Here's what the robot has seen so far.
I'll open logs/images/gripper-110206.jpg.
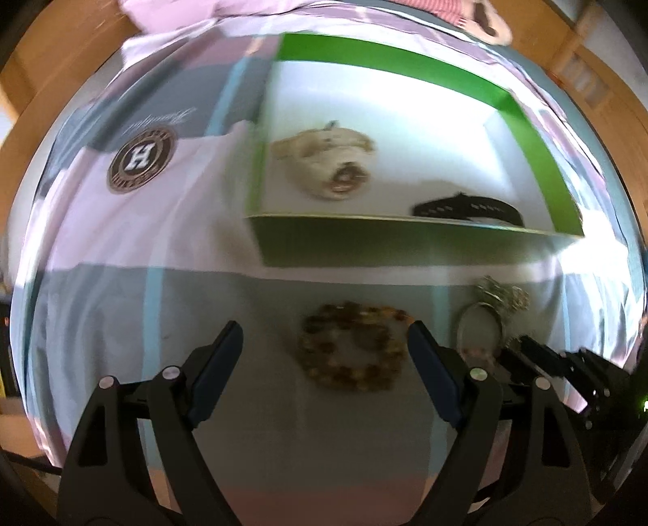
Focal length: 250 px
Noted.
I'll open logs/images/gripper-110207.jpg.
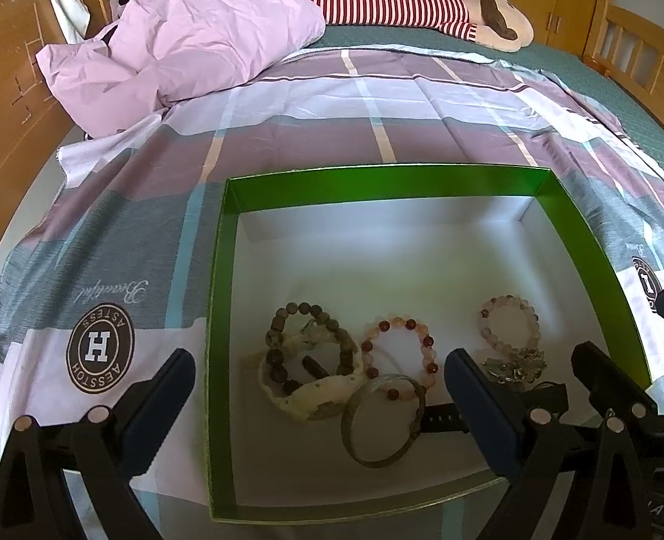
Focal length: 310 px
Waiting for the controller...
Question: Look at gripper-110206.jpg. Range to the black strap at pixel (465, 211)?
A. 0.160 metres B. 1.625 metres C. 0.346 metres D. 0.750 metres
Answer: A. 0.160 metres

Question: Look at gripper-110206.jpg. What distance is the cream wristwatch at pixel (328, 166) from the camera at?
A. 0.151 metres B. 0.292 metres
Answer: A. 0.151 metres

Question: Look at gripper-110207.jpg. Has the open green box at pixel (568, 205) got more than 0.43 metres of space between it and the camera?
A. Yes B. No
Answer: B. No

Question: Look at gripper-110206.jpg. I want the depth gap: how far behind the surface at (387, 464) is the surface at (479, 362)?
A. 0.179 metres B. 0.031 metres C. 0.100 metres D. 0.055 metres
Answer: B. 0.031 metres

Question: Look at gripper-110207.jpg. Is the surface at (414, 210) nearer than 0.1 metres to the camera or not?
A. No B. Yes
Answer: A. No

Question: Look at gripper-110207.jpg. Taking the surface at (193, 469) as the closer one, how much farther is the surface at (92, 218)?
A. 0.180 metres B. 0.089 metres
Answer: B. 0.089 metres

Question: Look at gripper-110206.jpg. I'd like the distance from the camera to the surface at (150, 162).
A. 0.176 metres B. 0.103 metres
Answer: A. 0.176 metres

